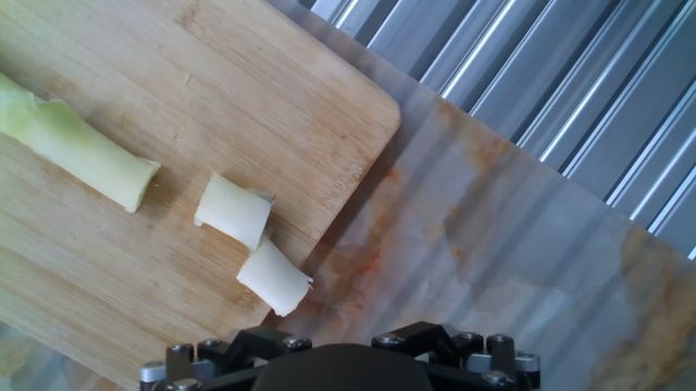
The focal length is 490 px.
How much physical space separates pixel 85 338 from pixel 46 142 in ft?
0.387

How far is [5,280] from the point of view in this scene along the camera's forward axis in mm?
282

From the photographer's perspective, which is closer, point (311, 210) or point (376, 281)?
point (311, 210)

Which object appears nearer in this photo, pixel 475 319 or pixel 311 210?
pixel 311 210

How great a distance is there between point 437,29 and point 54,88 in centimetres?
22.5

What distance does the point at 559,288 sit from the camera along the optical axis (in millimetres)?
343

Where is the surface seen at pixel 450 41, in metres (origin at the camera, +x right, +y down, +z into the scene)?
(0.063, -0.095, 0.312)

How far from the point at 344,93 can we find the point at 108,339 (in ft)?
0.662

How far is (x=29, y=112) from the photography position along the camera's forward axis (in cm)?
25.0

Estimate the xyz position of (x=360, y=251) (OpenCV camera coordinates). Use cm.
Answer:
(0.6, 4.0, 32.3)

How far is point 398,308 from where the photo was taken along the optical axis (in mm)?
332

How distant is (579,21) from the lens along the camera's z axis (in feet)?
1.052

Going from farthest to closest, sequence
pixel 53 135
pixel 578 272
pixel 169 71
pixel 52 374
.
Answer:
1. pixel 578 272
2. pixel 52 374
3. pixel 169 71
4. pixel 53 135

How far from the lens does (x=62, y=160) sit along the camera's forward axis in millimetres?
259

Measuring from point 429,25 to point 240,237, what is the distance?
174 mm

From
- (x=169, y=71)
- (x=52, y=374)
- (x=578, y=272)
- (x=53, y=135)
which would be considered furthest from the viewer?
(x=578, y=272)

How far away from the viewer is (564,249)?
34.0cm

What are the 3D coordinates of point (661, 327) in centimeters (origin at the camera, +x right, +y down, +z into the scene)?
(22.5, 9.9, 35.7)

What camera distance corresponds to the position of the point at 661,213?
0.346m

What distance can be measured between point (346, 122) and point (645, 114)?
208mm

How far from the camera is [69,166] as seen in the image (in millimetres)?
261

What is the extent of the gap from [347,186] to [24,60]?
189mm
